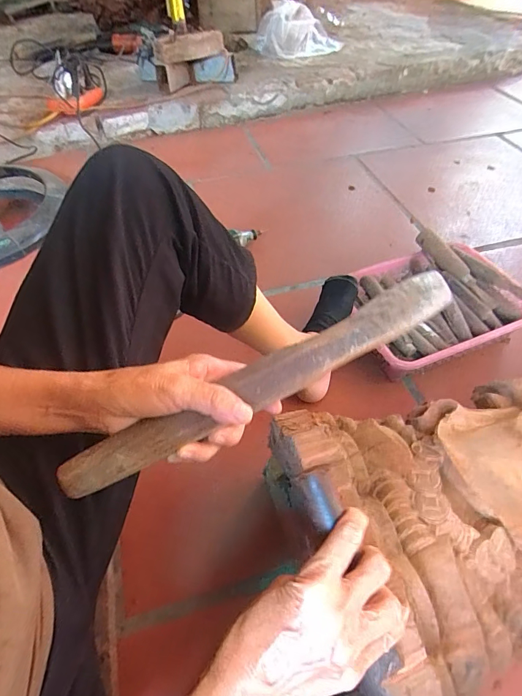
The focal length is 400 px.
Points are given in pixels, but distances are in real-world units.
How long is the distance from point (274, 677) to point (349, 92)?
1.695 m

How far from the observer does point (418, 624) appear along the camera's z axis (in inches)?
12.05

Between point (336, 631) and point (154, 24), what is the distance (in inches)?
95.84

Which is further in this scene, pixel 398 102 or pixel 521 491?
pixel 398 102

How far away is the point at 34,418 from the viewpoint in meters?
0.325

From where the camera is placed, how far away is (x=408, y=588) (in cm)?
32.5

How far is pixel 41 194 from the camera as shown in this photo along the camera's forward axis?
1.060m

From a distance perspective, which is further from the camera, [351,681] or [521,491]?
[521,491]

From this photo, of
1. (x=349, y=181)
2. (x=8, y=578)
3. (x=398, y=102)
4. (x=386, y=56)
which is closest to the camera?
(x=8, y=578)

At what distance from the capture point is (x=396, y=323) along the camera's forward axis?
311 mm

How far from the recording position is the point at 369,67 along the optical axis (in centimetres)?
156.3

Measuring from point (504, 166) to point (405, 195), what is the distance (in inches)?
13.36

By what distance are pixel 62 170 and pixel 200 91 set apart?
55.5cm

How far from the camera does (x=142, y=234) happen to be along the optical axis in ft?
1.227

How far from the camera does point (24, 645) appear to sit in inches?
9.44

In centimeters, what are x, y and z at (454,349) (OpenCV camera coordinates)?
(31.6, 0.2, 65.6)

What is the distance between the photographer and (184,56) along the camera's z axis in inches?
53.36

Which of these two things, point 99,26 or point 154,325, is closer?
point 154,325

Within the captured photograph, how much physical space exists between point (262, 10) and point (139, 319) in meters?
2.090

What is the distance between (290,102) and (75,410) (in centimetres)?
146.2

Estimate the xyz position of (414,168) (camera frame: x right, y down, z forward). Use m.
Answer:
(0.454, -0.532, 1.193)

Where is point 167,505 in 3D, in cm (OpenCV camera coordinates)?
(-13.8, 23.4, 59.7)

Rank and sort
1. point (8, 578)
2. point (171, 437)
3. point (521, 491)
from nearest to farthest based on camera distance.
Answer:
1. point (8, 578)
2. point (171, 437)
3. point (521, 491)
